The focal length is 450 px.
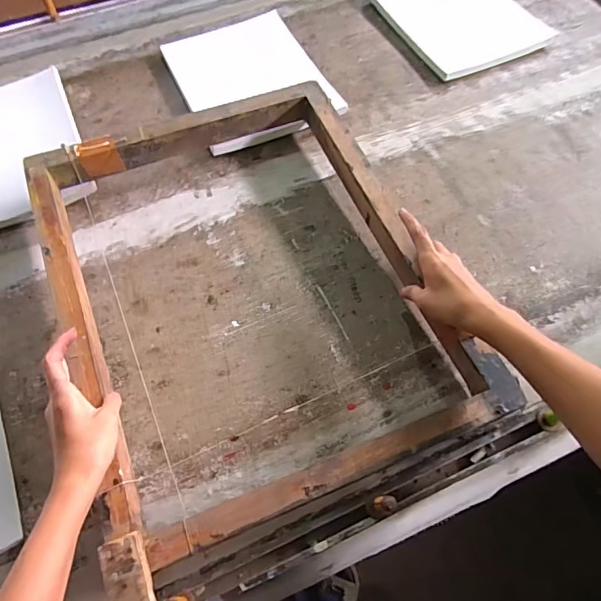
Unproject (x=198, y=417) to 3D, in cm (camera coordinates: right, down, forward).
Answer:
(-11.0, 12.6, 47.1)

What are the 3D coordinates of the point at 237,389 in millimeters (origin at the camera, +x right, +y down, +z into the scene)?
(-70, 99, 484)

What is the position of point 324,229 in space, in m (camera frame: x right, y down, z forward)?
(0.030, -0.090, 0.592)

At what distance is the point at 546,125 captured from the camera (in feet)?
2.240

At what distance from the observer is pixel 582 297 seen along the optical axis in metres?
0.540

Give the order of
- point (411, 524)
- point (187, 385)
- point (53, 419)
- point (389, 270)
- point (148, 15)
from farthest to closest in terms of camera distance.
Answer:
point (148, 15), point (389, 270), point (187, 385), point (411, 524), point (53, 419)

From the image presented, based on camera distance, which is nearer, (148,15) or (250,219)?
(250,219)

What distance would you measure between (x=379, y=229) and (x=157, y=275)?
0.911 feet

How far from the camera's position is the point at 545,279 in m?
0.552

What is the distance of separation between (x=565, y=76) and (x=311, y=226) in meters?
0.495

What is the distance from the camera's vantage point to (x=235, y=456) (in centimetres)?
44.8

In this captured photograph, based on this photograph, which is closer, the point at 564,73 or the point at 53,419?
the point at 53,419

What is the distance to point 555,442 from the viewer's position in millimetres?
447

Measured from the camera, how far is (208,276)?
55.6cm

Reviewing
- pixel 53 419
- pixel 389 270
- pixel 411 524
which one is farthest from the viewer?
pixel 389 270

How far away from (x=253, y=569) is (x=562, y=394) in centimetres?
29.6

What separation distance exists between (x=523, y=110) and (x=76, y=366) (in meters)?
0.697

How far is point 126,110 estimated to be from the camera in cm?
70.7

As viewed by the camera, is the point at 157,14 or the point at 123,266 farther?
the point at 157,14

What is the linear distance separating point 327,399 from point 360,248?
203 mm

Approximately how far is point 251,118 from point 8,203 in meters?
0.340

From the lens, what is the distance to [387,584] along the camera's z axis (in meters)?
1.073

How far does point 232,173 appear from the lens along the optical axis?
2.101ft
